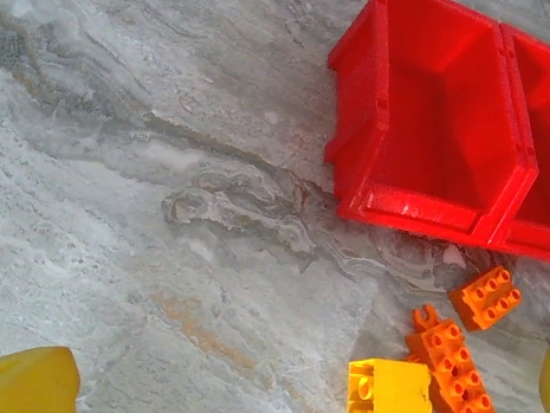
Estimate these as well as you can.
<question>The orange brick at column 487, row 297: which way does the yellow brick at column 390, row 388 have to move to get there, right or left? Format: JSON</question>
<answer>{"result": "right"}</answer>
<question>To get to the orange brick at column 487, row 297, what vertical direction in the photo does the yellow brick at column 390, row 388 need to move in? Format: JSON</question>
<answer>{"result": "up"}</answer>
